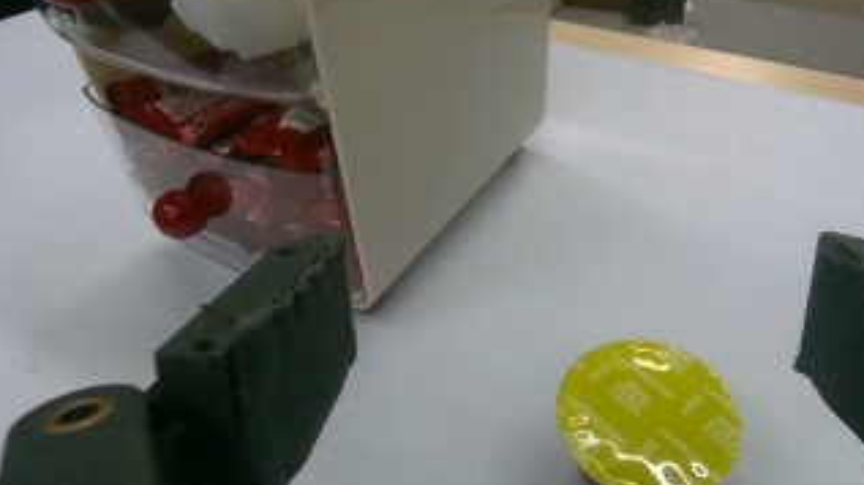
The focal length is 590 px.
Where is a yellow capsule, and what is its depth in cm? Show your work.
Position in the image: (652, 426)
Edge pixels: (557, 423), (739, 423)
Apparent size = 739 - 557 = 182 px
Real size: about 5.2 cm
Distance from the camera = focal length * real size / apparent size = 590 * 5.2 / 182 = 16.9 cm
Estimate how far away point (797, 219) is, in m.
0.299
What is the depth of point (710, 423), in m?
0.168
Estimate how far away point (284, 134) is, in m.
0.201
